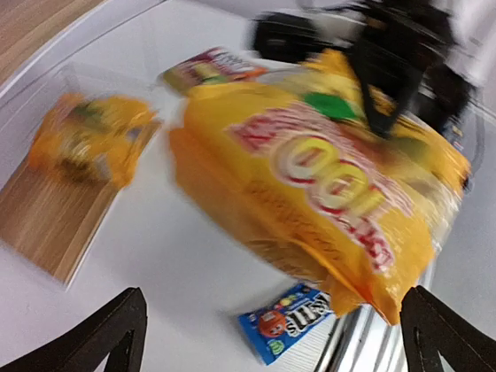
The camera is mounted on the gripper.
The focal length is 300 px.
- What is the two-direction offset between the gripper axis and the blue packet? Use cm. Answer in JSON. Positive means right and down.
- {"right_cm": 0.4, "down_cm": 20.9}
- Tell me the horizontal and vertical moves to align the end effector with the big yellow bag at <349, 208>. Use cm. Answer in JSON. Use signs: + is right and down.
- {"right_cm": 2.7, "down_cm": -2.4}
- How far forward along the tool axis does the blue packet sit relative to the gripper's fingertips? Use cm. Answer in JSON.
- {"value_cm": 12.6}
